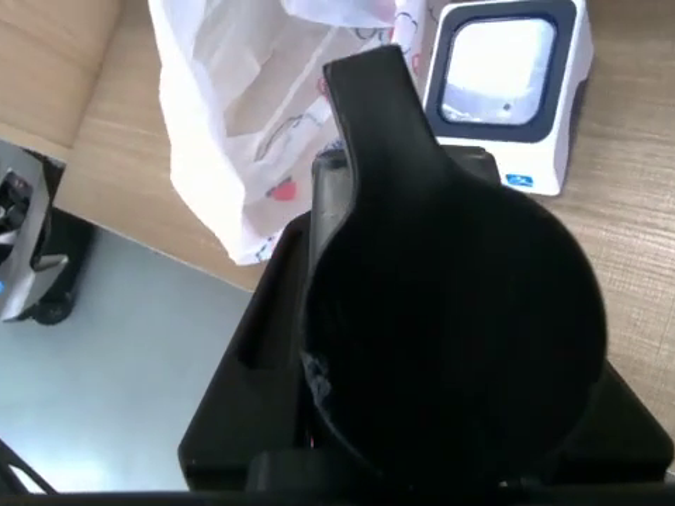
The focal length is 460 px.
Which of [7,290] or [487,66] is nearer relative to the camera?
[487,66]

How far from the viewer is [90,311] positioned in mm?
1770

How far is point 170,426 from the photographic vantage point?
1.463 metres

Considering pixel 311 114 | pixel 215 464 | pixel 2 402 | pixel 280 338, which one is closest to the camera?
pixel 215 464

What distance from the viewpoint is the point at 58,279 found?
1.711 m

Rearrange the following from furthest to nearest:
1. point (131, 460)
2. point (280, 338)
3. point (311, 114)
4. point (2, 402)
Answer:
point (2, 402)
point (131, 460)
point (311, 114)
point (280, 338)

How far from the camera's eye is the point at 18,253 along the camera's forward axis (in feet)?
5.375

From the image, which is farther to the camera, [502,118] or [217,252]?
[217,252]

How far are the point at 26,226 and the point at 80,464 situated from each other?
85.5 cm

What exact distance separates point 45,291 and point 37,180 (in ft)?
1.294

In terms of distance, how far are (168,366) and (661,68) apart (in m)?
1.527

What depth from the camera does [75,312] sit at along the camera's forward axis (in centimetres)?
181.4

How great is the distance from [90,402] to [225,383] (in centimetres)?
187.6

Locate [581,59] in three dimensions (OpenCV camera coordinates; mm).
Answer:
(156, -124, 289)

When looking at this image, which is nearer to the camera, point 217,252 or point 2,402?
point 217,252

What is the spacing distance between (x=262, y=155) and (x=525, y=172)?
259mm

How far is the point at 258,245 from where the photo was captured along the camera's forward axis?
1.201 ft

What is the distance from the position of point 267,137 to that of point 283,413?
0.421 metres

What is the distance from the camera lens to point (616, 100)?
30.9 centimetres

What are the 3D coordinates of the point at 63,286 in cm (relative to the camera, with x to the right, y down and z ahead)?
(-101.6, 12.2, 173.7)

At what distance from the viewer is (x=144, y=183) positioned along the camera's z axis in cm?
55.3

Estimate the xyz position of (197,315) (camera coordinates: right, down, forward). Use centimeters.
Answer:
(-45.1, 20.2, 150.8)

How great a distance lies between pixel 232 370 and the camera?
79 mm
